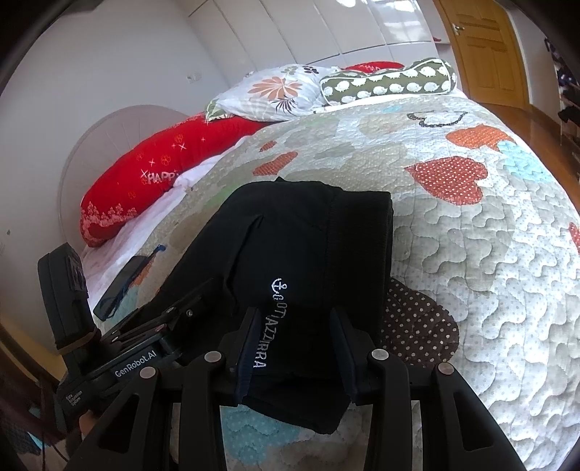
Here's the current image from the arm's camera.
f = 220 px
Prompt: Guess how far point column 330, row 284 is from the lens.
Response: 12.9 cm

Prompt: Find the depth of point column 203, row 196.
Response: 45.2 cm

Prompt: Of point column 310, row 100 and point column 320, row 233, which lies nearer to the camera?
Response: Point column 320, row 233

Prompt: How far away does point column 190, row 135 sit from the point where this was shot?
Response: 66.6 cm

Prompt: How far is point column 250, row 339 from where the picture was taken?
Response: 8.9 cm

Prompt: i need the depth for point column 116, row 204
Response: 66.1 cm

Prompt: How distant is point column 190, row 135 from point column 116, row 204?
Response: 40.1 cm

